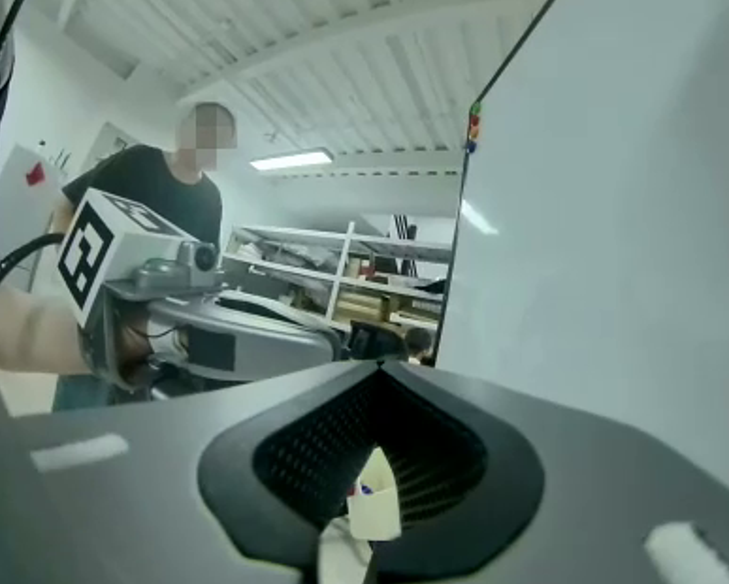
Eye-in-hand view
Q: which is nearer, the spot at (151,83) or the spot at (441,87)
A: spot at (441,87)
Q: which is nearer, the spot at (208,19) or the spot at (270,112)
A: spot at (208,19)
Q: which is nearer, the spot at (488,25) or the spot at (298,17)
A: spot at (488,25)
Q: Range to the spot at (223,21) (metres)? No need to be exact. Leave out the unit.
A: 1.4
